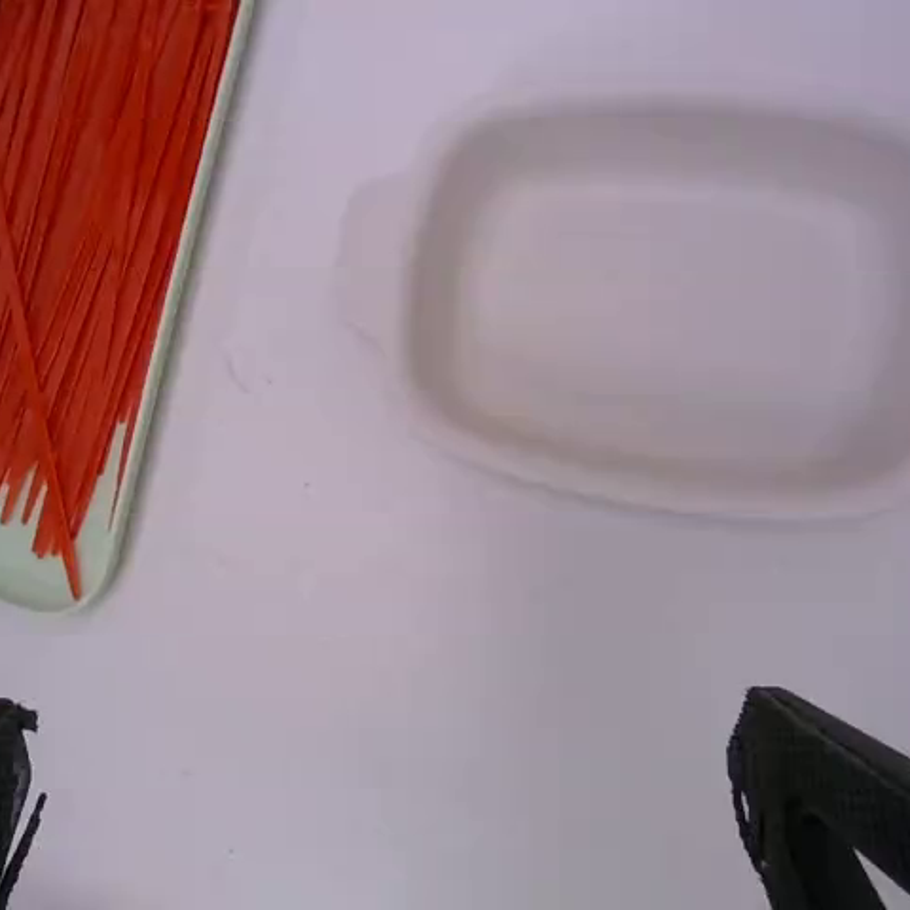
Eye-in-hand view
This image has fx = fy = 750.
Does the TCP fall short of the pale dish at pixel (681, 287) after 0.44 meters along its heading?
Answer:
No
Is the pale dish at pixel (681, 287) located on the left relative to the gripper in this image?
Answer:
No
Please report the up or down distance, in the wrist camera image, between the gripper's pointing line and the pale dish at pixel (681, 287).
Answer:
You need 0.009 meters up.
